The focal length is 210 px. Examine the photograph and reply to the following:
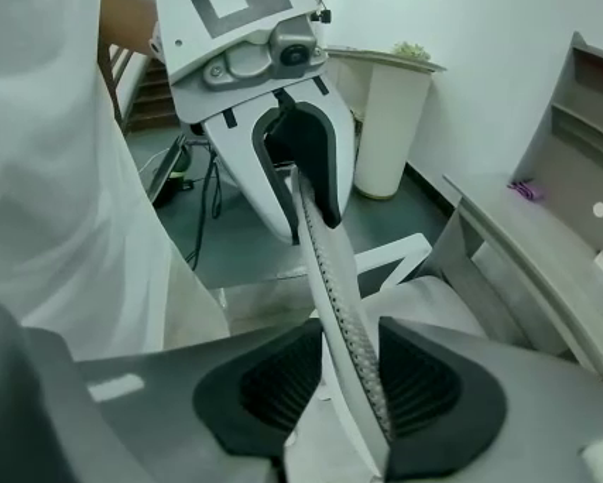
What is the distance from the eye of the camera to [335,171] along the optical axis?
0.460 feet

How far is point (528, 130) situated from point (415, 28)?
42.90 inches

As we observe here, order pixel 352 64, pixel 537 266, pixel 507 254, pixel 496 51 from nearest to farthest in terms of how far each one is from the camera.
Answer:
1. pixel 537 266
2. pixel 507 254
3. pixel 496 51
4. pixel 352 64

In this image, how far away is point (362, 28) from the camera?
1.497m

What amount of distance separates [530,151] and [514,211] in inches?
10.64

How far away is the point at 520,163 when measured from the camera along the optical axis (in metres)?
0.470

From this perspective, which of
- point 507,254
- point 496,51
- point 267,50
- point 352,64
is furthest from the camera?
point 352,64

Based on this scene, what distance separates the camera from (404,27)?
958 mm

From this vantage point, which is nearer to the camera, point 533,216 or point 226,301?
point 533,216

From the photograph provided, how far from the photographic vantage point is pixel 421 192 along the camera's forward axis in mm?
1196

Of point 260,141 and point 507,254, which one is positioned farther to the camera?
point 507,254

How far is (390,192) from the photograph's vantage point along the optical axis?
44.83 inches

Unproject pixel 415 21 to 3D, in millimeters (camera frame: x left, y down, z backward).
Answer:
(-685, -1464, -841)

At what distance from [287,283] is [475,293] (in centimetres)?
79.2

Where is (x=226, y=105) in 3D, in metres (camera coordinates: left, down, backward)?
(0.047, -0.077, -0.111)

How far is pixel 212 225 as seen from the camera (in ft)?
3.335

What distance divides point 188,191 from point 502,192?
1.498 m

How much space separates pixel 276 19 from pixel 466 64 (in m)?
1.240

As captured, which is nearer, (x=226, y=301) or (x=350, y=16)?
(x=226, y=301)

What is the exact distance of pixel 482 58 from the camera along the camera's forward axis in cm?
54.3

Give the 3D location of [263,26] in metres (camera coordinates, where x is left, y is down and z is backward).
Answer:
(0.028, -0.114, -0.084)

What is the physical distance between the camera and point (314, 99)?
125 millimetres

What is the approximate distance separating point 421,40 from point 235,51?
159.5cm
